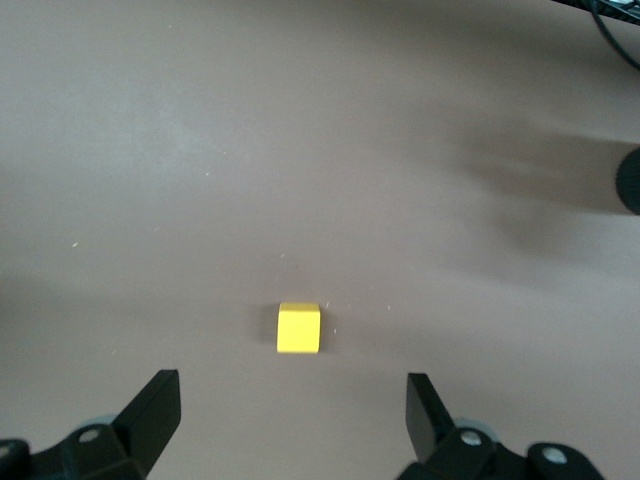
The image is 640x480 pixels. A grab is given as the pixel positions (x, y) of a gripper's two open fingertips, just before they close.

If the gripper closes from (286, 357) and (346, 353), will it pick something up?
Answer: No

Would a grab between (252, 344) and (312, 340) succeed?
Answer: No

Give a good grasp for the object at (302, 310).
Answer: [[272, 324], [326, 325]]

